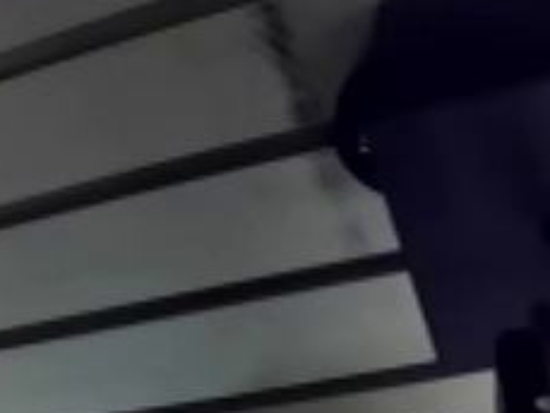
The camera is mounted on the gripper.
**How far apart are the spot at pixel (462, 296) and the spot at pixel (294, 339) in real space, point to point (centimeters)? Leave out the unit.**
11.9

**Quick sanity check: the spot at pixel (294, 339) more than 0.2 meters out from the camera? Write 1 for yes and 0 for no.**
1

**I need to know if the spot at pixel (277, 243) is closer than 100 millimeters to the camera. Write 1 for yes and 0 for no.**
0

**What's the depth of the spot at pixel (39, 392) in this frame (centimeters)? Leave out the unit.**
35.4

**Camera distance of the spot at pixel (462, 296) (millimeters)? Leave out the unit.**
211

